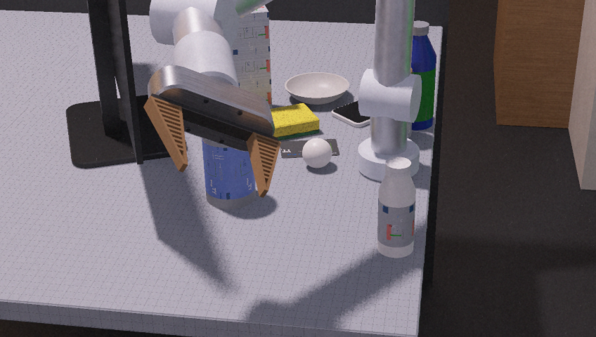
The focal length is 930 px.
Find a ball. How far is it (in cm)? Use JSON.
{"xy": [317, 153], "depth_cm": 131.2}
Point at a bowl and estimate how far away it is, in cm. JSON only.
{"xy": [316, 87], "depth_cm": 157.9}
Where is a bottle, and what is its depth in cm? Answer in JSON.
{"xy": [396, 209], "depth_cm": 110.0}
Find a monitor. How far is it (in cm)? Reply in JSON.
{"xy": [111, 129], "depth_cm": 142.0}
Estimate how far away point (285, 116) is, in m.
1.433
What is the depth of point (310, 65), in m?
1.680
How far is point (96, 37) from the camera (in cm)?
134.8
